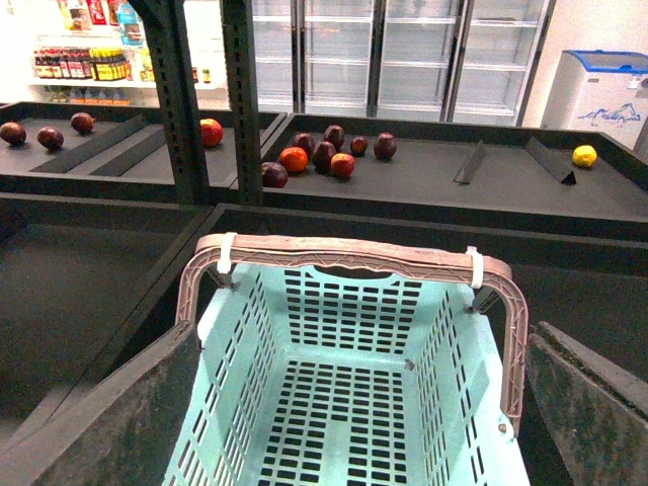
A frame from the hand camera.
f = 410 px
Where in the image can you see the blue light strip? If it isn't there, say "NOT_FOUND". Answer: NOT_FOUND
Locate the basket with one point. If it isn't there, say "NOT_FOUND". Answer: x=344, y=406
